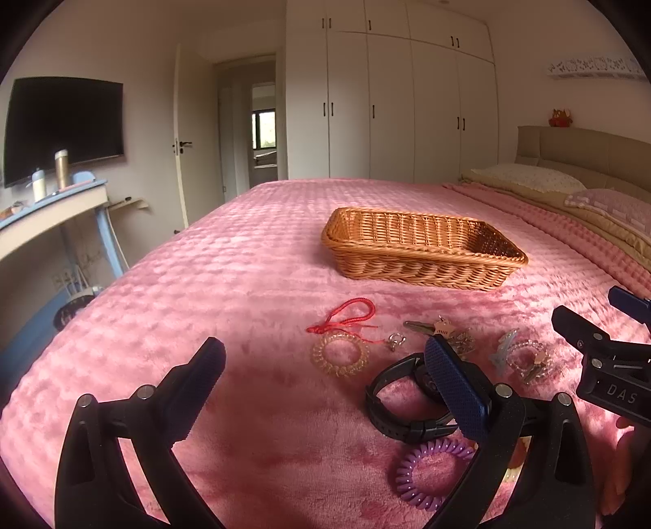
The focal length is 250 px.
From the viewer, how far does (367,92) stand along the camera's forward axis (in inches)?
67.91

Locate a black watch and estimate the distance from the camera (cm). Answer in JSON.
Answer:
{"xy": [401, 401], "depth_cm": 16.1}

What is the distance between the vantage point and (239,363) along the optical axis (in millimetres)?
194

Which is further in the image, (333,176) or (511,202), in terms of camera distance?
(333,176)

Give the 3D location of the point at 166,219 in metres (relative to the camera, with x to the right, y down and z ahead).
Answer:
(-1.327, -0.420, 1.757)

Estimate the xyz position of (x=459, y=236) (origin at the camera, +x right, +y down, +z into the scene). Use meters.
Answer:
(0.251, -0.062, 0.419)

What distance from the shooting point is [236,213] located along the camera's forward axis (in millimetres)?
693

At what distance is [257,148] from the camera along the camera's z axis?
3920 mm

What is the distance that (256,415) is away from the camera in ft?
0.492

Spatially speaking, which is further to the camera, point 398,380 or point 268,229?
point 268,229

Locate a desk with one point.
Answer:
(49, 216)

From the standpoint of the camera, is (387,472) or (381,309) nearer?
(387,472)

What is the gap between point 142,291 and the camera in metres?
0.293

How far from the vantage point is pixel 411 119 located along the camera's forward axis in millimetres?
1820

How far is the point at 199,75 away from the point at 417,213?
8.896ft

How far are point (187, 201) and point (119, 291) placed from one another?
207.1cm

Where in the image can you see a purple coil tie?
[427,474]

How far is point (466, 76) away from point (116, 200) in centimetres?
310.6

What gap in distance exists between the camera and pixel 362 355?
205 mm

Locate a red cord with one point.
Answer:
[350, 315]

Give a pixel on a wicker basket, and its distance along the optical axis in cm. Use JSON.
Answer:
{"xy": [423, 261], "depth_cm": 28.1}

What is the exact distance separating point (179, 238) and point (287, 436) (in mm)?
519

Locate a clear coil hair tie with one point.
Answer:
(341, 354)
